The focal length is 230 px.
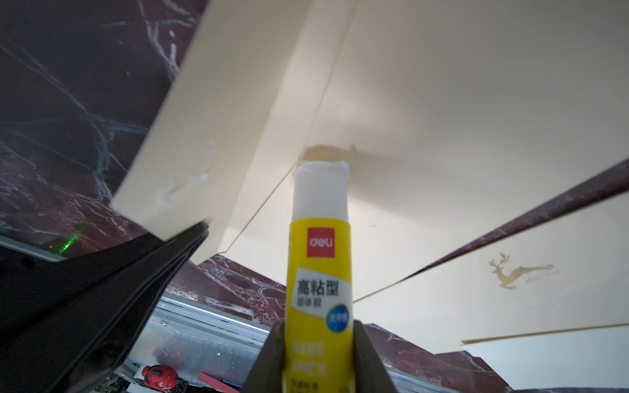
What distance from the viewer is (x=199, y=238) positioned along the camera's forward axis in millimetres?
121

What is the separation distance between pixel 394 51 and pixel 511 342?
209 mm

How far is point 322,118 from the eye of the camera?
0.09 m

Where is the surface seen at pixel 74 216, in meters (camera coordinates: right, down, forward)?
(-0.189, 0.015, 0.186)

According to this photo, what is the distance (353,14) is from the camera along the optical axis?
0.07 meters

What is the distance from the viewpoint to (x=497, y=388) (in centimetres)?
24.7

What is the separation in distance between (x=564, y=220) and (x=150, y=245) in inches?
6.97

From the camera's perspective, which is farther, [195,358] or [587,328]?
[195,358]

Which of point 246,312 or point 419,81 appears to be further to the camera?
point 246,312

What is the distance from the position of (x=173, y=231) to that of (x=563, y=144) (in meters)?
0.16

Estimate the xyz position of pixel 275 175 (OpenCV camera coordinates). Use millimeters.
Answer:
(-19, -10, 114)

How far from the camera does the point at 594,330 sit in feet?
0.46

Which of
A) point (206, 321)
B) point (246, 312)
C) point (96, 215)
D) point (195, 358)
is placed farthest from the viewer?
point (195, 358)

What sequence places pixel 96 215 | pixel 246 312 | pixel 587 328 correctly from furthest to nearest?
1. pixel 246 312
2. pixel 96 215
3. pixel 587 328

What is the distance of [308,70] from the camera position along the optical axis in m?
0.08

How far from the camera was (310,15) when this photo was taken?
2.77 inches

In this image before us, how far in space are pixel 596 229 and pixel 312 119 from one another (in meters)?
0.12

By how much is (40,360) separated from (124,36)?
0.10 meters

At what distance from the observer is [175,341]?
0.38 meters

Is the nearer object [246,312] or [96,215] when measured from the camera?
[96,215]

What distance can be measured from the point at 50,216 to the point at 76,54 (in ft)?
0.57

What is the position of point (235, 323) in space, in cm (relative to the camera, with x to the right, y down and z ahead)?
(-9.1, 13.7, 27.3)

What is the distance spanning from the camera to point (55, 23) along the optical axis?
0.09 m
